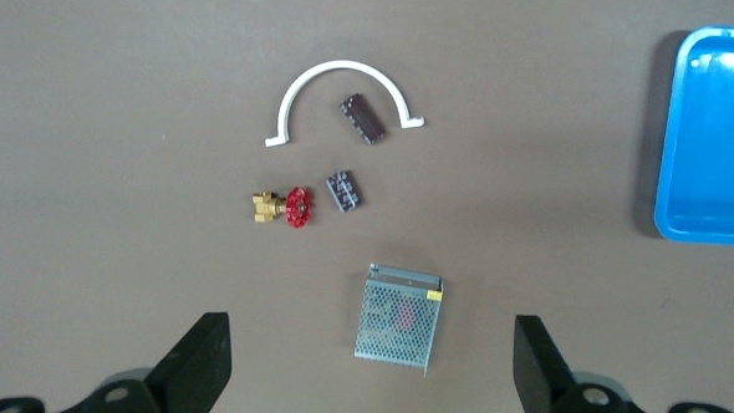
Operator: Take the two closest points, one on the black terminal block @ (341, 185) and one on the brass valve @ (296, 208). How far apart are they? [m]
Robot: 0.027
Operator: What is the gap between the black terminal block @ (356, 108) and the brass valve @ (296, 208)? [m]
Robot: 0.099
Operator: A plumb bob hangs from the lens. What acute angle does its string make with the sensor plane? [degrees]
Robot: 73
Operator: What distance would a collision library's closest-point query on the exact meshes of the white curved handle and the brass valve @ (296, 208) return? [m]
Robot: 0.056
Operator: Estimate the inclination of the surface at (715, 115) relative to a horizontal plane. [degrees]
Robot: 0
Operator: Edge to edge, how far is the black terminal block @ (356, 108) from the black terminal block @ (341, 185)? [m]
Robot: 0.048
